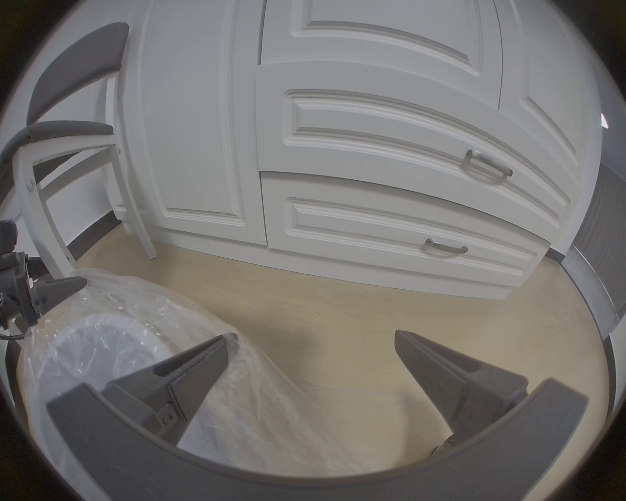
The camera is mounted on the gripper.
Q1. If I'm looking through this camera, how far away is pixel (x=278, y=101)? No need to be exact.
A1. 21 centimeters

Q2. Work out whether pixel (x=391, y=296) or pixel (x=320, y=319) is the more distant one.
A2. pixel (x=391, y=296)

Q3. Pixel (x=318, y=188) vs pixel (x=295, y=113): is the first one farther from the camera? (yes/no)
A3. yes

Q4. What's the camera depth reading for pixel (x=280, y=173)? No need to be exact.
A4. 29 centimeters

Q5. Guess how far pixel (x=205, y=120) is from the lens. No need to be exact.
A5. 24 centimeters

